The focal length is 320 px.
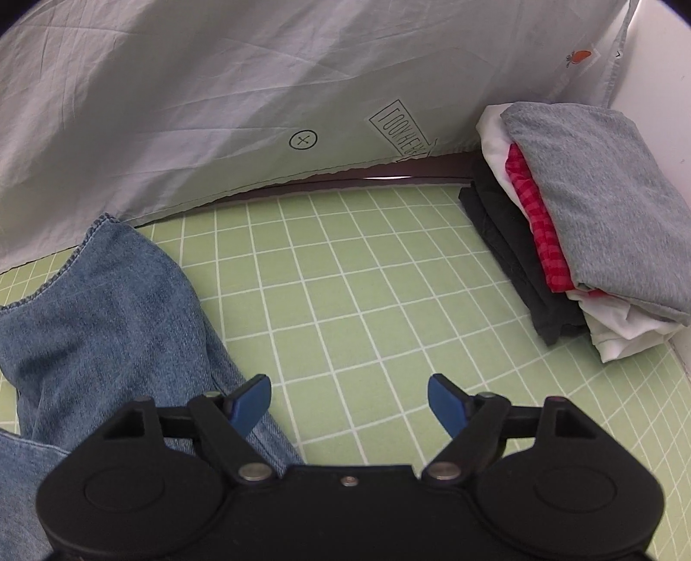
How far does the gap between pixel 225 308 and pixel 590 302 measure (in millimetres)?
321

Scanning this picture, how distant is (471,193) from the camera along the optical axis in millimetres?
387

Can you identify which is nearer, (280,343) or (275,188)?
(280,343)

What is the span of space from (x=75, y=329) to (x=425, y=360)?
0.999ft

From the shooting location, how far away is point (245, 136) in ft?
0.893

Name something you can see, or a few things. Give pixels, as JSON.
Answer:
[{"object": "jeans", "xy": [108, 302]}, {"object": "white wall", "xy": [665, 64]}]

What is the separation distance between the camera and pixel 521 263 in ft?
0.987

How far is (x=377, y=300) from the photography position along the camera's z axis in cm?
28.8

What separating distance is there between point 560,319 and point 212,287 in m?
0.323

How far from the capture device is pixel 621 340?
0.727 ft

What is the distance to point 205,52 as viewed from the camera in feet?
0.678

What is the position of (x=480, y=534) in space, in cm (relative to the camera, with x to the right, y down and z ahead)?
(2.1, 3.8, 3.8)

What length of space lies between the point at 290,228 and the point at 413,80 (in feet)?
0.679

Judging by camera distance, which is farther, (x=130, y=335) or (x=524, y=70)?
(x=524, y=70)

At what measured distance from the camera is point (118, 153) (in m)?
0.248

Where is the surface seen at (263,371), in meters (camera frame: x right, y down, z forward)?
(-0.066, 0.054, 0.232)

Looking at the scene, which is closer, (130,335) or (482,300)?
(130,335)

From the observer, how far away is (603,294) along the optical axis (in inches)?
8.56
